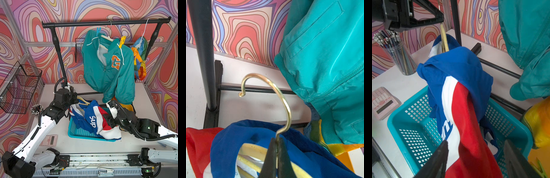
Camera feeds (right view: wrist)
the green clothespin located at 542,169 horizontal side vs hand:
right
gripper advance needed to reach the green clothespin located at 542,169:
0.110 metres
